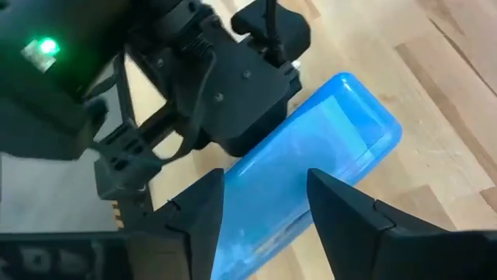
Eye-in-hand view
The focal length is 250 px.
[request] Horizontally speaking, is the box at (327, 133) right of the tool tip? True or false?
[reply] True
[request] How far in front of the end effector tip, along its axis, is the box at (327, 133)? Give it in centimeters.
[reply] 1.8cm
